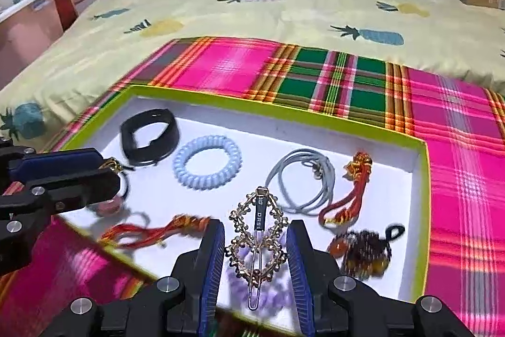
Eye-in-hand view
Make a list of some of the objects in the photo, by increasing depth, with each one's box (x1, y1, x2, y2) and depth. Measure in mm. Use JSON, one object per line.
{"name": "dark brown beaded bracelet", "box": [328, 225, 405, 281], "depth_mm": 148}
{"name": "red string bracelet", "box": [100, 215, 210, 249], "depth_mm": 180}
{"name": "white shallow box", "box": [62, 86, 430, 334], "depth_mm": 198}
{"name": "gray cord bracelet", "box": [265, 148, 335, 216], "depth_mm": 206}
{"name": "red string bracelet", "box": [318, 152, 372, 226], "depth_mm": 206}
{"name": "light blue coil bracelet", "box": [173, 135, 242, 190], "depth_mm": 212}
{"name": "black wristband", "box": [120, 109, 180, 167], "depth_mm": 233}

